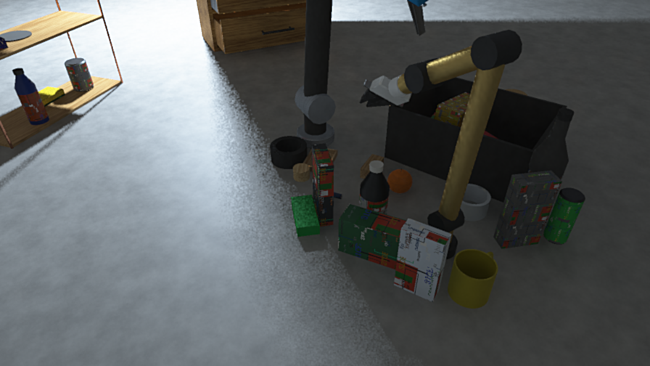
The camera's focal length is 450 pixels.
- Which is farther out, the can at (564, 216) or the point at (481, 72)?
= can at (564, 216)
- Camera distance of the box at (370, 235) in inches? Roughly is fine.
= 38
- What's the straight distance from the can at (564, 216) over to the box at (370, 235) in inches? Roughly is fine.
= 17
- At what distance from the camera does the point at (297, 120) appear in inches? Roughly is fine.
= 61
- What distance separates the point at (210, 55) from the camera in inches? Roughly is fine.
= 80
